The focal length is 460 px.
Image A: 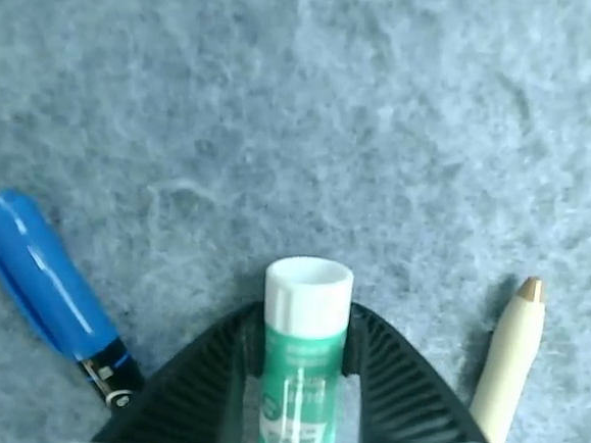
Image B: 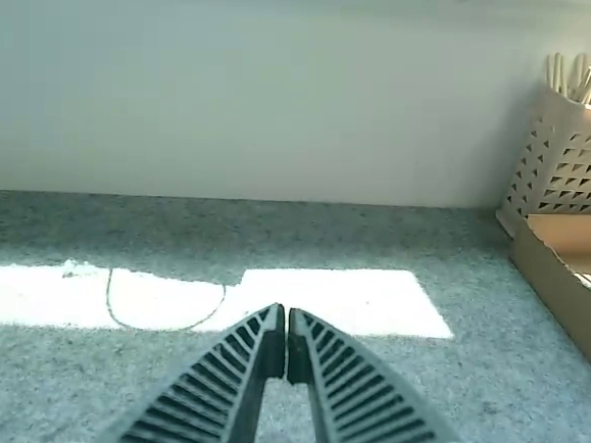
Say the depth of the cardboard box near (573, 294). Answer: 37.2cm
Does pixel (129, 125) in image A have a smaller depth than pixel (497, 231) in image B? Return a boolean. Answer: True
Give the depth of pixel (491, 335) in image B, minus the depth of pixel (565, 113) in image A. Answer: 26.6cm
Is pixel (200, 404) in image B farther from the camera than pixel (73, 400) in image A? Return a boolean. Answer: False
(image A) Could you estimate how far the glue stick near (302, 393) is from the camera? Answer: 10.4cm
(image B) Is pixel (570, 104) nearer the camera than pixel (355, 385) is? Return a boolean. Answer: False
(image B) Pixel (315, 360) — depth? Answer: 10.4cm
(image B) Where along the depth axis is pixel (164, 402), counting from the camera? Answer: 9.0cm
